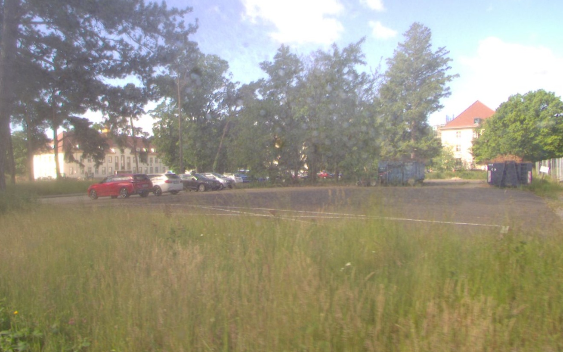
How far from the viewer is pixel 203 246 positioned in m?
5.91

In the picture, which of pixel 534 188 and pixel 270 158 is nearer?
pixel 534 188

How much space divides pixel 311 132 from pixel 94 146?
23248 millimetres

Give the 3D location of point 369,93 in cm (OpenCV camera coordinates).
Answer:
(626, -570, 3122)

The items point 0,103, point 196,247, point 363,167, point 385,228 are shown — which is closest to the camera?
point 385,228

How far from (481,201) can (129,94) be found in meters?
15.7

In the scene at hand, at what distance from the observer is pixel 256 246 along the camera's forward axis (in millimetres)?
5452

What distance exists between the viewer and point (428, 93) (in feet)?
270

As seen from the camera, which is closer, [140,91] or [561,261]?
[561,261]

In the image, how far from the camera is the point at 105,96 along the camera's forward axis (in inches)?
813

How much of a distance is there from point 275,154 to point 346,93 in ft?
23.6

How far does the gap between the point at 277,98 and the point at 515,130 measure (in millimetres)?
52034

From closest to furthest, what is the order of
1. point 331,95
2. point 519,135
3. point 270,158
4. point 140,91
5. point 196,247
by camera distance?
1. point 196,247
2. point 140,91
3. point 331,95
4. point 270,158
5. point 519,135

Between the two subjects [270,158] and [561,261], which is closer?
[561,261]

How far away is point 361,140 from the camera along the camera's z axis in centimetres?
3321

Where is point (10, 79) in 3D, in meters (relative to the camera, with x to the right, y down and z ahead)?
(-9.67, -3.29, 14.34)

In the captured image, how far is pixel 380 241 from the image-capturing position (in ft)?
16.3

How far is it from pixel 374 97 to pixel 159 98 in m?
15.7

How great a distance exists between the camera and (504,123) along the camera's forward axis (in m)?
70.0

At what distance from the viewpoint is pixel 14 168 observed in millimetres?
48560

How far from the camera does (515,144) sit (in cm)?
6716

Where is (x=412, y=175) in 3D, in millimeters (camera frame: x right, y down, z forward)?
(9270, -61, 31011)

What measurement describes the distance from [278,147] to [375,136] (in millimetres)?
8417
